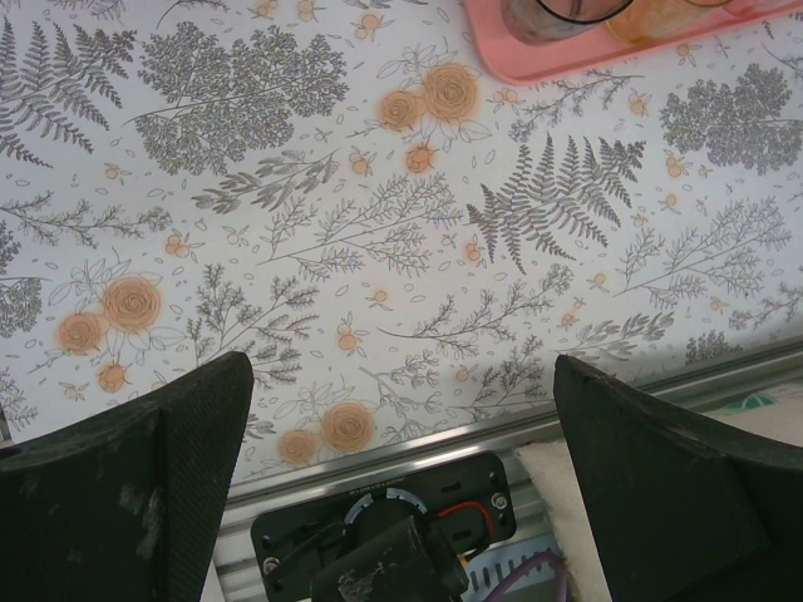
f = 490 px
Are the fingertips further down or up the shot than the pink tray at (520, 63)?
Down.

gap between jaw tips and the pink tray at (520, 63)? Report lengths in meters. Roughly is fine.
0.32 metres.

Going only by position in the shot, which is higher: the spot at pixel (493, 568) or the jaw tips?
The jaw tips.

